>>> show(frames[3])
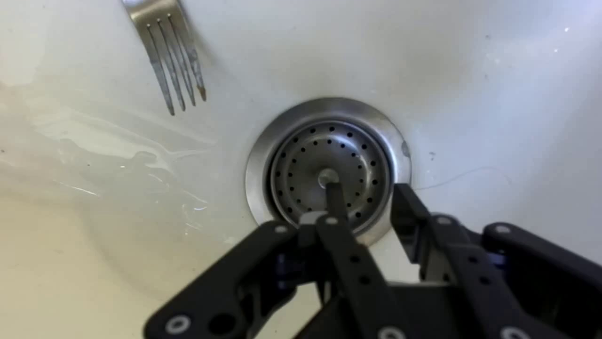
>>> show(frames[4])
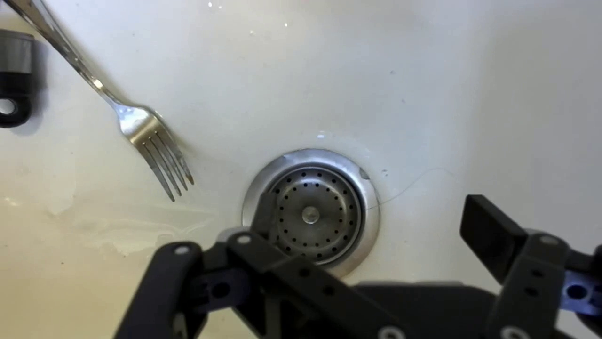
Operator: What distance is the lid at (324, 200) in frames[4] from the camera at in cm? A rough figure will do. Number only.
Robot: 28
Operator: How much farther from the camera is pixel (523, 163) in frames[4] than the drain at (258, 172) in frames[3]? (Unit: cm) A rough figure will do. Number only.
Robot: 5
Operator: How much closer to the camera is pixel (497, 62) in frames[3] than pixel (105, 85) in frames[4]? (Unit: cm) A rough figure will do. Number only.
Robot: 4
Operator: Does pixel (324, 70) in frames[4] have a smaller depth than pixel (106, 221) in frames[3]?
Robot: No.
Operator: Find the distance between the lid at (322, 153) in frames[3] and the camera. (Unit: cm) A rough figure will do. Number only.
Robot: 22
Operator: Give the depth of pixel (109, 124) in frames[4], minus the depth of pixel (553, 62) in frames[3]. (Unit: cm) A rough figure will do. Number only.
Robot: 4
